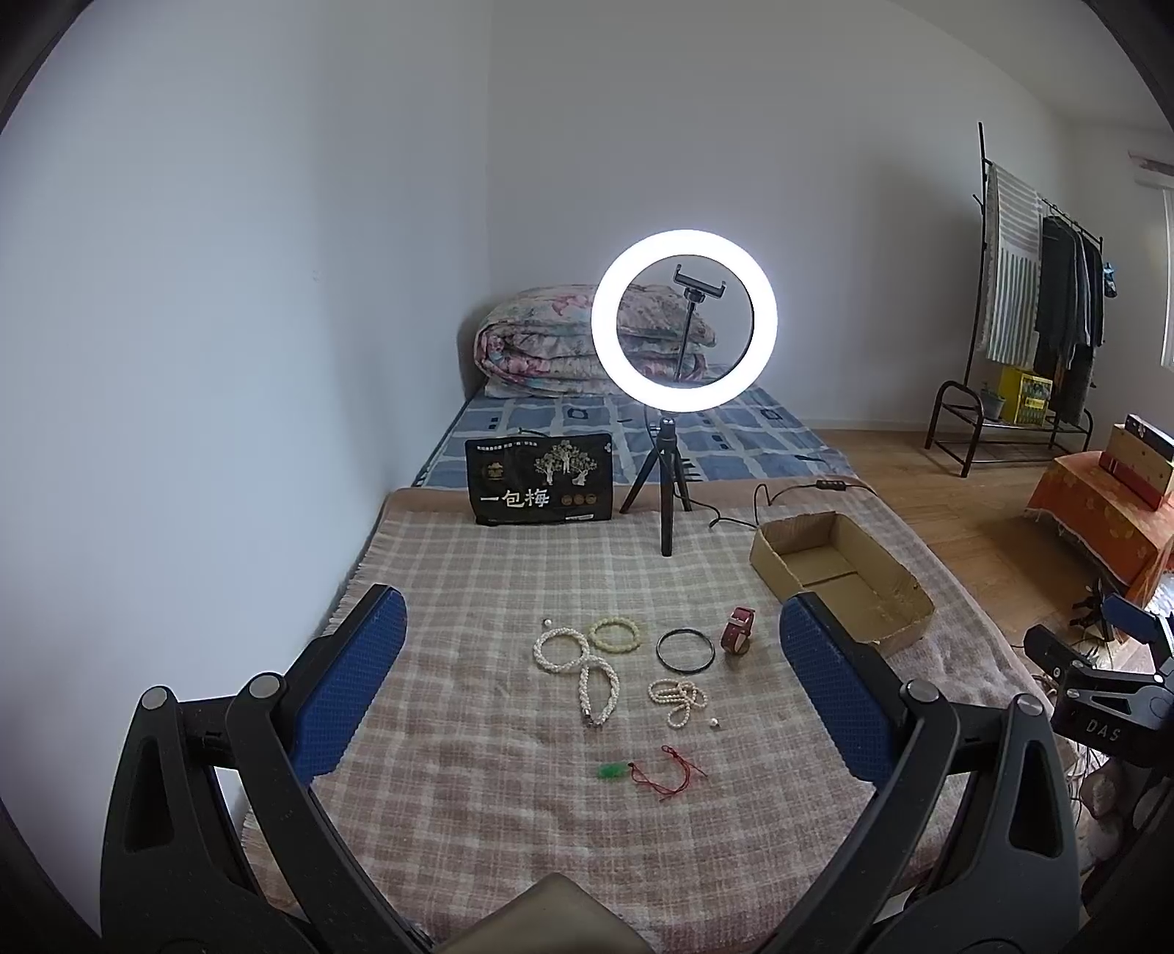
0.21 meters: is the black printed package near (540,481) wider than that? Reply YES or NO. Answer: NO.
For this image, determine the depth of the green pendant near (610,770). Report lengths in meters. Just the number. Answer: 0.365
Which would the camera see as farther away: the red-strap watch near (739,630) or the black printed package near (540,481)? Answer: black printed package
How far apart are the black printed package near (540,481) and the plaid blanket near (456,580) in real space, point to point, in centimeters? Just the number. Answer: 21.3
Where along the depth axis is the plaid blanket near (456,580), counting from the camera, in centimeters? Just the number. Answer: 61.4
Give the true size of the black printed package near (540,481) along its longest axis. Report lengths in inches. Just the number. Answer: 9.5
